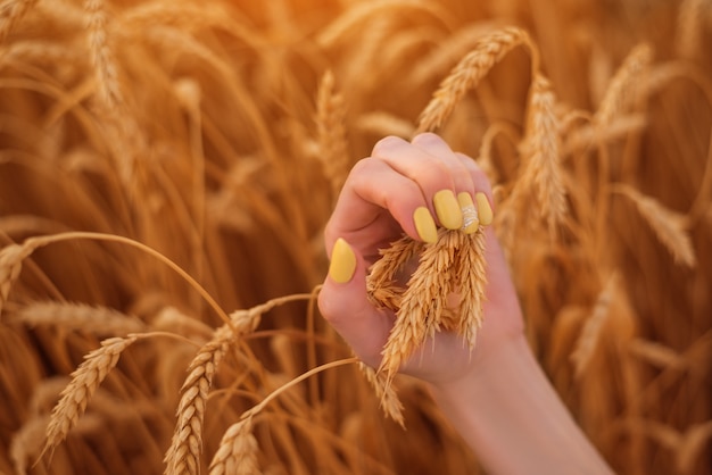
(1) Looking at the picture, what's the actual width of the wheat ear at column 544, row 155?
Solution: 16 millimeters.
(2) the depth at the wheat ear at column 544, row 155?
Solution: 419 millimeters.
(3) Figure out the length of the wheat ear at column 544, row 155.
Solution: 70 millimeters.
